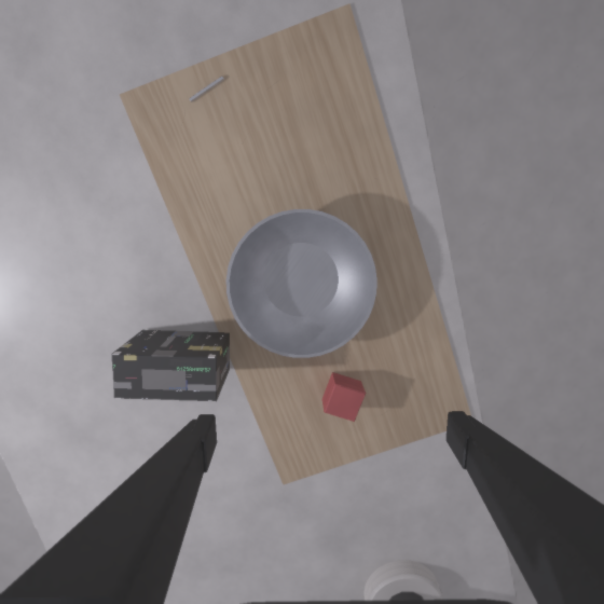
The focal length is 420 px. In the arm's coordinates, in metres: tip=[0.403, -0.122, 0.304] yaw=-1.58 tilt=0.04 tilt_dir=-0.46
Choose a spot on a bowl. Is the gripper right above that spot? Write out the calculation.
Bowl: at (301, 283)
Where the gripper would land: (307, 288)
Gap right in the picture ≈ -0.006 m
Gap up in the picture ≈ 0.006 m
Picture right, in the arm's axes = (cos(yaw), sin(yaw)) = (cos(-1.58), sin(-1.58)) = (-0.009, -1.000)
Picture up, in the arm's axes = (-sin(yaw), cos(yaw)) = (1.000, -0.009)
Move = gap right × picture right + gap up × picture up = -0.006 × (-0.009, -1.000) + 0.006 × (1.000, -0.009) = (0.006, 0.006) m
Target = tip + move = (0.403, -0.122) + (0.006, 0.006) = (0.409, -0.116) m
Distance to move = √(0.006² + 0.006²) = 0.008 m
Lined up (within 0.02 m)? 0.008 < 0.02, so yes
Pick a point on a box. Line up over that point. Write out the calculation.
Box: at (172, 366)
Where the gripper would land: (307, 288)
Gap right in the picture ≈ -0.119 m
Gap up in the picture ≈ -0.052 m
Picture right, in the arm's axes = (cos(yaw), sin(yaw)) = (cos(-1.58), sin(-1.58)) = (-0.009, -1.000)
Picture up, in the arm's axes = (-sin(yaw), cos(yaw)) = (1.000, -0.009)
Move = gap right × picture right + gap up × picture up = -0.119 × (-0.009, -1.000) + (-0.052) × (1.000, -0.009) = (-0.051, 0.119) m
Target = tip + move = (0.403, -0.122) + (-0.051, 0.119) = (0.352, -0.003) m
Distance to move = √((-0.051)² + 0.119²) = 0.129 m
Lined up to begin with (within 0.02 m)? 0.129 ≥ 0.02, so no
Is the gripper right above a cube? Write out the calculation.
Cube: at (343, 397)
Where the gripper would land: (307, 288)
Gap right in the picture ≈ 0.033 m
Gap up in the picture ≈ -0.104 m
Picture right, in the arm's axes = (cos(yaw), sin(yaw)) = (cos(-1.58), sin(-1.58)) = (-0.009, -1.000)
Picture up, in the arm's axes = (-sin(yaw), cos(yaw)) = (1.000, -0.009)
Move = gap right × picture right + gap up × picture up = 0.033 × (-0.009, -1.000) + (-0.104) × (1.000, -0.009) = (-0.104, -0.032) m
Target = tip + move = (0.403, -0.122) + (-0.104, -0.032) = (0.299, -0.154) m
Distance to move = √((-0.104)² + (-0.032)²) = 0.109 m
Lined up (within 0.02 m)? 0.109 ≥ 0.02, so no
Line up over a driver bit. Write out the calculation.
Driver bit: at (206, 88)
Where the gripper would land: (307, 288)
Gap right in the picture ≈ -0.089 m
Gap up in the picture ≈ 0.184 m
Picture right, in the arm's axes = (cos(yaw), sin(yaw)) = (cos(-1.58), sin(-1.58)) = (-0.009, -1.000)
Picture up, in the arm's axes = (-sin(yaw), cos(yaw)) = (1.000, -0.009)
Move = gap right × picture right + gap up × picture up = -0.089 × (-0.009, -1.000) + 0.184 × (1.000, -0.009) = (0.185, 0.087) m
Target = tip + move = (0.403, -0.122) + (0.185, 0.087) = (0.588, -0.035) m
Distance to move = √(0.185² + 0.087²) = 0.204 m
Lined up to begin with (within 0.02 m)? 0.204 ≥ 0.02, so no
